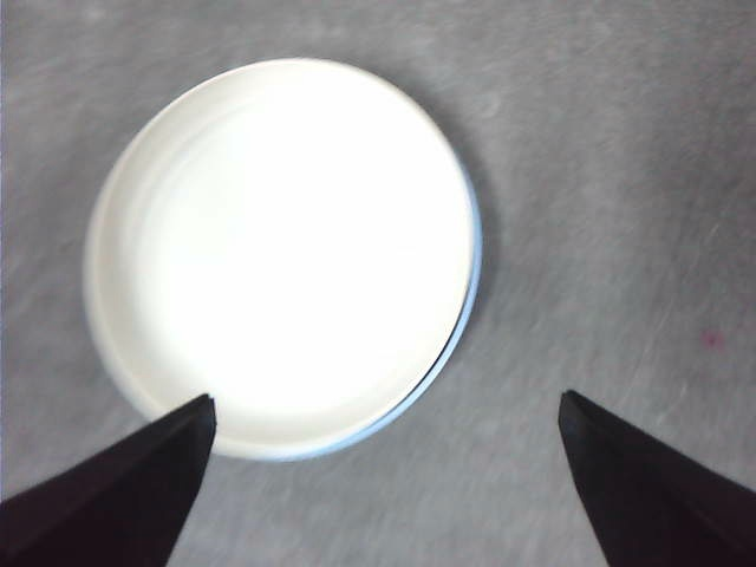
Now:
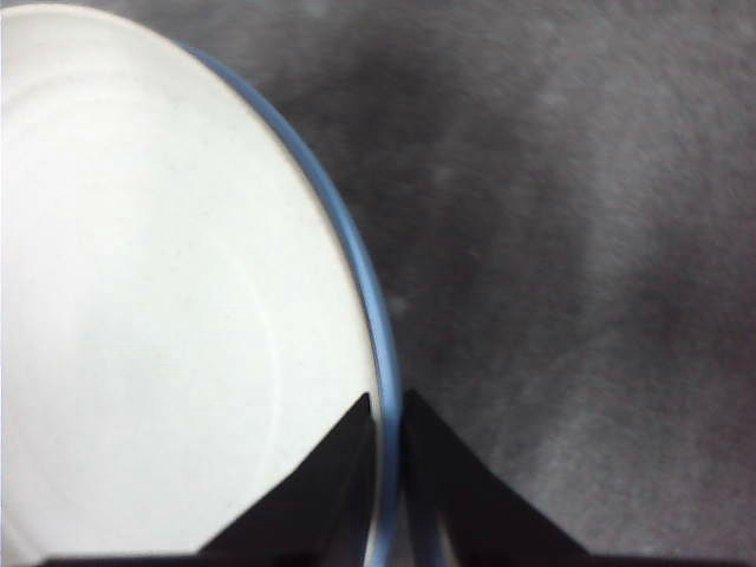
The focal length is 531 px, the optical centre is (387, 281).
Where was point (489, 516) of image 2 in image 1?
on the gripper
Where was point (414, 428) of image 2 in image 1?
on the gripper
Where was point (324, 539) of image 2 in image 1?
on the gripper
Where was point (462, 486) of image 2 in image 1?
on the gripper
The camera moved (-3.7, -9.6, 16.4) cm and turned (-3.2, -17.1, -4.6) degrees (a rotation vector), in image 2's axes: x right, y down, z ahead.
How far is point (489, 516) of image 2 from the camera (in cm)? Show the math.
In image 1: it moves with the camera, so can't triangulate
Estimated depth ≈ 7.3 cm
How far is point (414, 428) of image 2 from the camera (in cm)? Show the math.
In image 1: it moves with the camera, so can't triangulate
Estimated depth ≈ 10.2 cm
